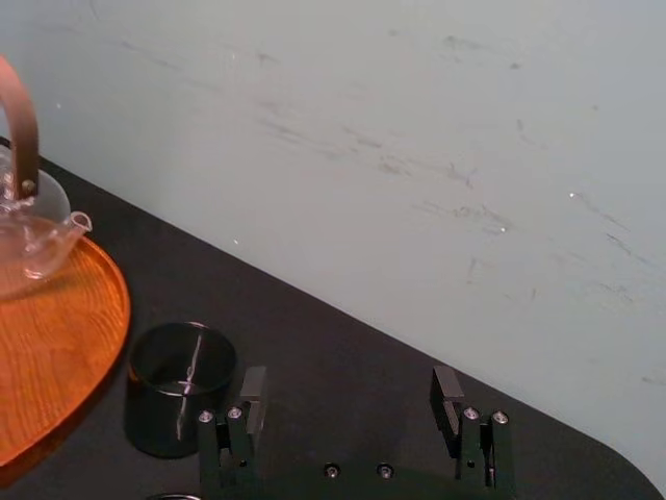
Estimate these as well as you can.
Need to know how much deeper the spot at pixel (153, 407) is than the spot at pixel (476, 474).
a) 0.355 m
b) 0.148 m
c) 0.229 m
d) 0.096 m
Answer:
d
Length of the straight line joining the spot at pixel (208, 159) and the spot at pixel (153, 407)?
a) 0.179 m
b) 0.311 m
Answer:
b
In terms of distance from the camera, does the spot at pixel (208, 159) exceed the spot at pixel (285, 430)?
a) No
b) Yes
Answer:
b
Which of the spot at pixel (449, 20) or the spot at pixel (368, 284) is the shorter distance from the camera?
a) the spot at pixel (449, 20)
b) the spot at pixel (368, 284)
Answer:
a
